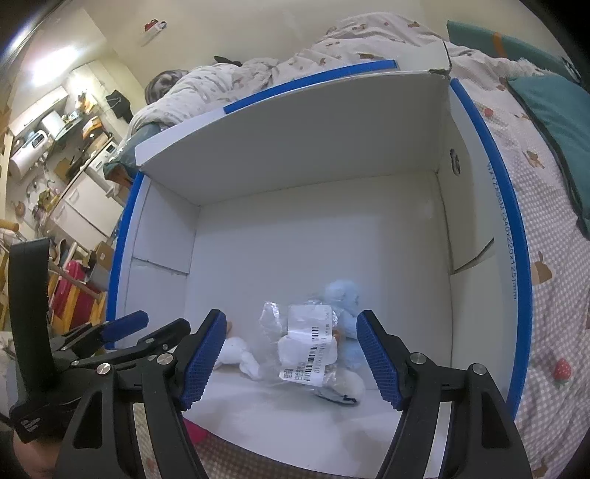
### I want to know how far the point at x=229, y=383 is from the camera. [centimeters]
The camera is 18.2 cm from the point at x=229, y=383.

### Between the point at x=342, y=311 and the point at x=283, y=261, which is further from where the shot was taken?
It would be the point at x=283, y=261.

### Looking at this photo, would you say the point at x=233, y=144 is nearer to the camera than the point at x=471, y=367? Answer yes or no.
no

### What's the as-the-crow-flies distance from the point at x=229, y=383 to the point at x=471, y=367, in centimeters?
Somewhere around 19.3 cm.

### Tell me the distance from the camera to the point at x=378, y=351. [centimeters]
Close to 8.3 cm.

### The point at x=378, y=351 is how far from the point at x=342, y=311, in centimeters?
Close to 7.0 cm.

### Is the point at x=340, y=434 less than 20 cm out from the lens? Answer yes or no.
yes

### Based on this photo, what's the distance between the point at x=233, y=144 and the point at x=340, y=434, in centimeters?
I get 25.0 cm.

